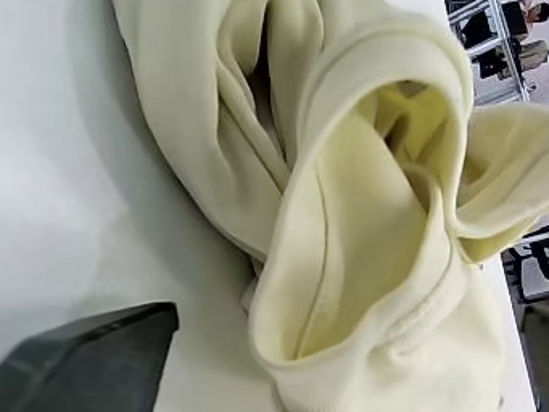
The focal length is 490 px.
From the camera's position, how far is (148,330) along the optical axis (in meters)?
0.09

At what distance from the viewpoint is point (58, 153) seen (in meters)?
0.11

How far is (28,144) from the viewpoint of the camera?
105mm

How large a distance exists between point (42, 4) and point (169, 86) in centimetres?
3.0

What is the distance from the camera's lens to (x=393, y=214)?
0.11m

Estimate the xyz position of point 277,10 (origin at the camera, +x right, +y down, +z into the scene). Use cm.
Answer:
(0.2, -5.1, 14.1)

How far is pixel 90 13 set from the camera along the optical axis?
0.13m

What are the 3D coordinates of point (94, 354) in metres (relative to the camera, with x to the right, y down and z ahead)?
(-0.025, 0.021, 0.072)

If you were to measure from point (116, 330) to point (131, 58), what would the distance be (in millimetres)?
76

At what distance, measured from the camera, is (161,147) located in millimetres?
125

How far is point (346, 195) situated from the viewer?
0.11m

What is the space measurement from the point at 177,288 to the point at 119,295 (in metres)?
0.01

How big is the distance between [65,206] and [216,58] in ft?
0.15

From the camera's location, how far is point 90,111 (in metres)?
0.12

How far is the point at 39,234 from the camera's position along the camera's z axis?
0.10 m

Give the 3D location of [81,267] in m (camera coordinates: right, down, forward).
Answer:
(-0.038, 0.013, 0.103)
